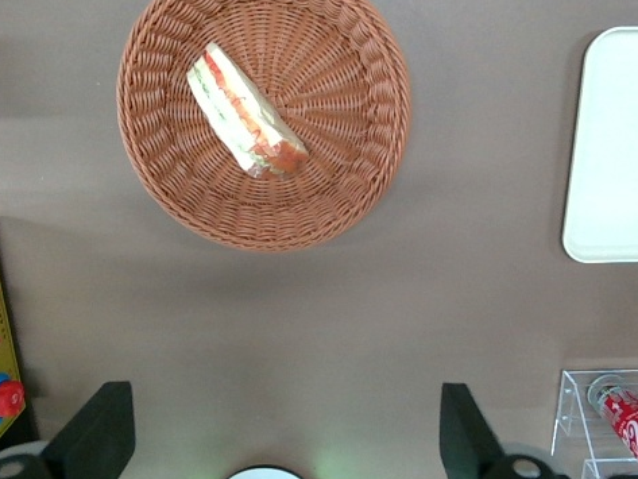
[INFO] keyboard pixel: Not visible.
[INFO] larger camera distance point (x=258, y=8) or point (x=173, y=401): point (x=173, y=401)
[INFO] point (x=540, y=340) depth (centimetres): 66.4
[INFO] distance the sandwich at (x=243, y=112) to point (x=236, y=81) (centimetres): 3.7
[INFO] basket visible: Y.
